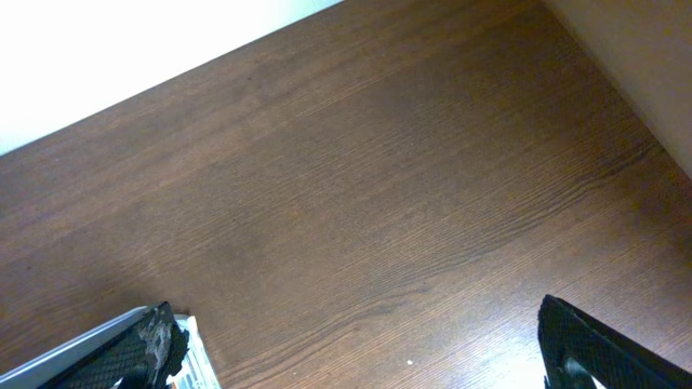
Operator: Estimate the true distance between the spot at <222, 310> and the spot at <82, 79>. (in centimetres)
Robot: I'd say 34.6 centimetres.
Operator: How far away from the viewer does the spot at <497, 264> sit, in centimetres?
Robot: Close to 42.8 centimetres.
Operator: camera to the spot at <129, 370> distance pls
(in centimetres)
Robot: Looks like 7.3 centimetres.
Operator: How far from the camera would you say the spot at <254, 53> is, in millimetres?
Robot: The camera is 513 millimetres from the spot at <254, 53>.
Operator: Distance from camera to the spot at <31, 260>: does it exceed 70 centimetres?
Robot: No
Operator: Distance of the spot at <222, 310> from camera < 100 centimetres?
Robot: Yes
